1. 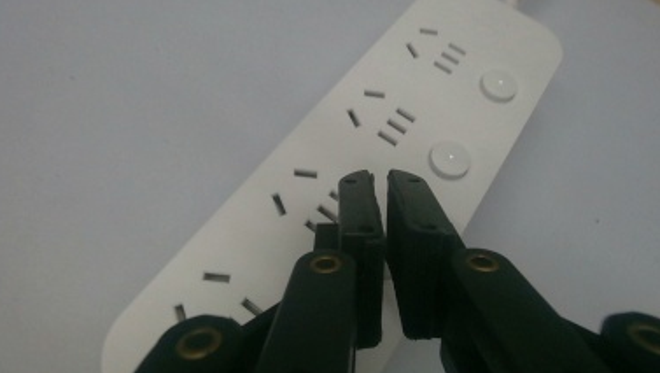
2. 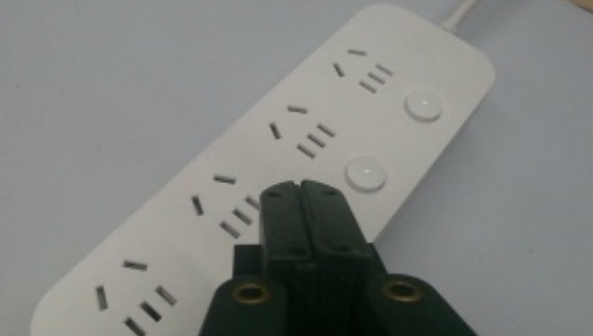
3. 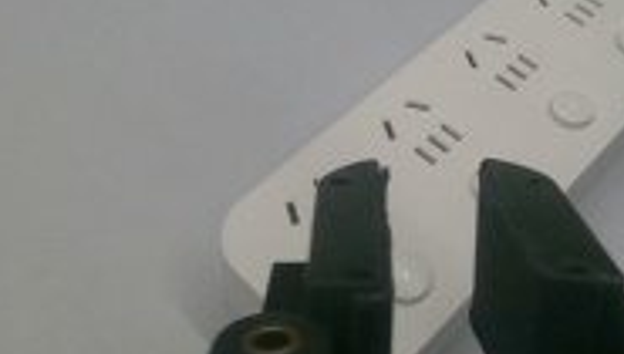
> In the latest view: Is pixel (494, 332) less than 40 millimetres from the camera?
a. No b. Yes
a
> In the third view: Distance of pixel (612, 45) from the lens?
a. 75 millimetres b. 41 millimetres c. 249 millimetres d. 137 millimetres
c
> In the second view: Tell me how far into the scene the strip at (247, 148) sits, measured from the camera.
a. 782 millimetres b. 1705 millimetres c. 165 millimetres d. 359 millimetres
c
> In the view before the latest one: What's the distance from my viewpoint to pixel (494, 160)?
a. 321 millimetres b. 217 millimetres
b
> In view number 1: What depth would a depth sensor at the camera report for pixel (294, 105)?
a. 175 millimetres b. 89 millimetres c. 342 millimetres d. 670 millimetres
a
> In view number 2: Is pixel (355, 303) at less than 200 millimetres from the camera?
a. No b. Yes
b
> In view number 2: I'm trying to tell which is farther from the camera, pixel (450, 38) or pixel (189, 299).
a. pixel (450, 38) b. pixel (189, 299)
a
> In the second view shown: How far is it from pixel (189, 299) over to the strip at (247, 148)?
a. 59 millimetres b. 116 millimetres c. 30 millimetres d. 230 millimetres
a
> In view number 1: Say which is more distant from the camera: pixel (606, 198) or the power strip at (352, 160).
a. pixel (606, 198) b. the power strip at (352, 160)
a
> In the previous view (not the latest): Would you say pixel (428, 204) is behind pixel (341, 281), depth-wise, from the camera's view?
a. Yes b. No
a
